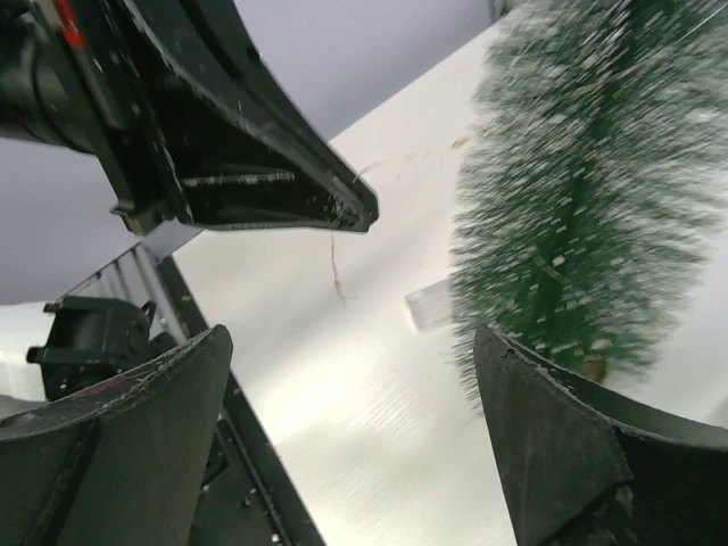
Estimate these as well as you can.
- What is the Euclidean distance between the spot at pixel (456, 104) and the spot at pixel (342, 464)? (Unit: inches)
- 19.6 in
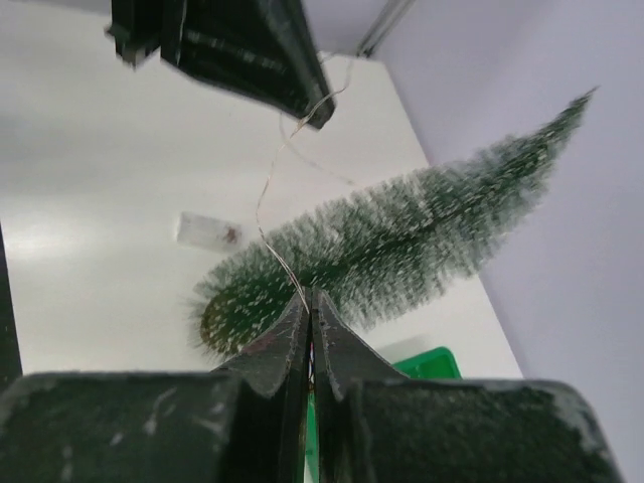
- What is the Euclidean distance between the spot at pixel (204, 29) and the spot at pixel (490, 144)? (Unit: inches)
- 25.3 in
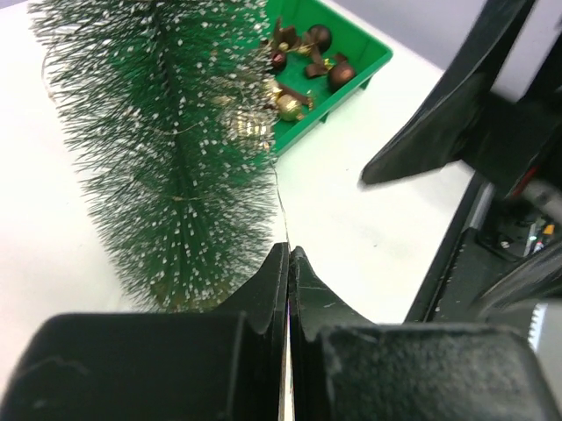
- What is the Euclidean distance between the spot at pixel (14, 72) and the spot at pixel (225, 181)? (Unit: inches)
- 17.4 in
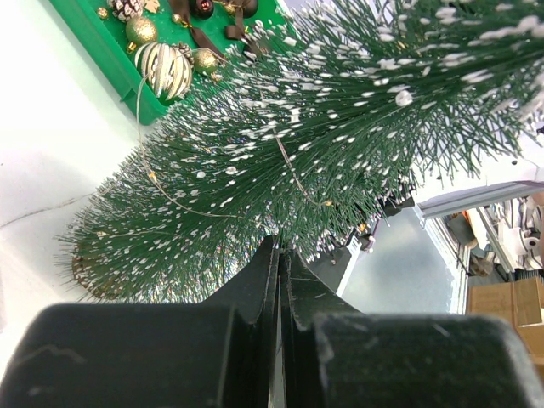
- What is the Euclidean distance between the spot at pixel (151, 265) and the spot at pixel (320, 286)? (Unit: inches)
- 5.8 in
